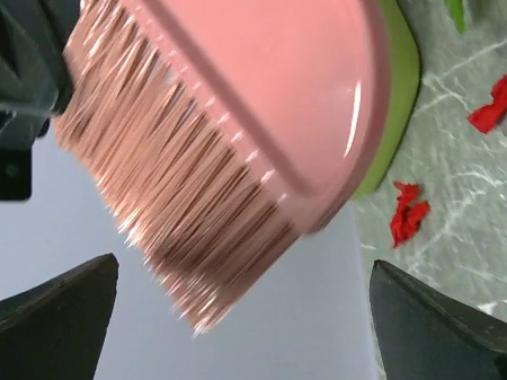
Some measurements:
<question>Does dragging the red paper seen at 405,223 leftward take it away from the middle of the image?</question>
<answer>no</answer>
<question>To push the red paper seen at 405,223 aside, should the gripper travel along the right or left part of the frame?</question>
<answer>right</answer>
